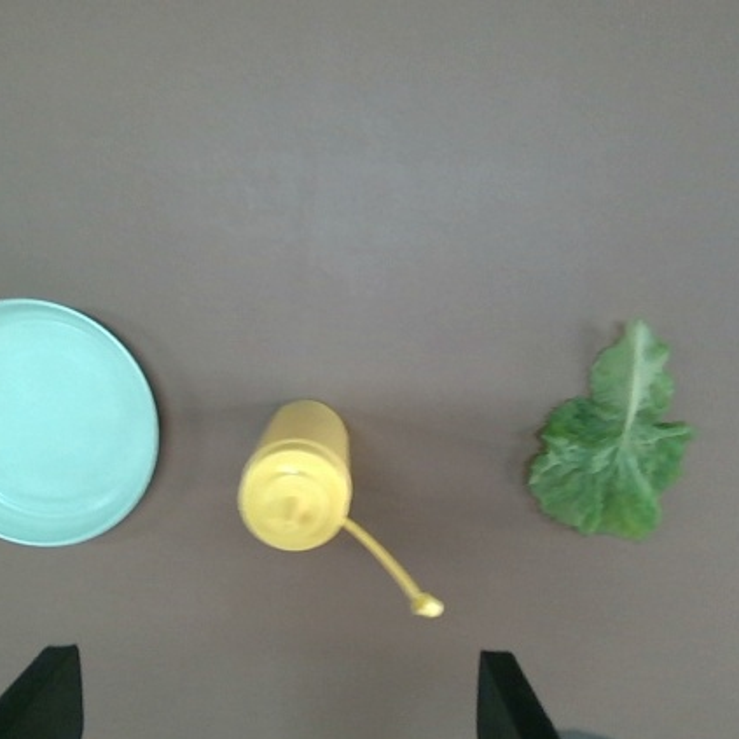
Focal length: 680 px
To place the yellow squeeze bottle at the mint green plate located at x=34, y=420, the robot would have to move it horizontally to the left in the image.
Carrying the mint green plate located at x=34, y=420 to the leaf means a horizontal move to the right in the frame.
